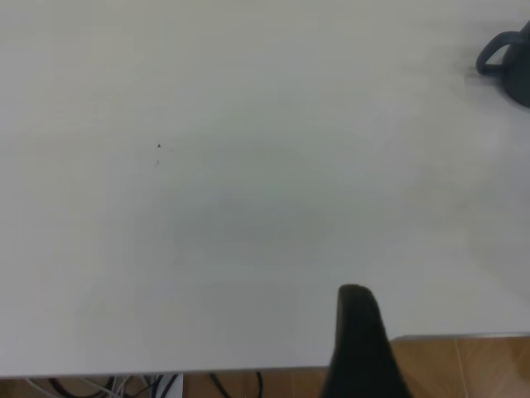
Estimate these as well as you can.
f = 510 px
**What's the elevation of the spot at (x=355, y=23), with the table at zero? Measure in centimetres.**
0.0 cm

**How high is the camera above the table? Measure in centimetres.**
47.2 cm

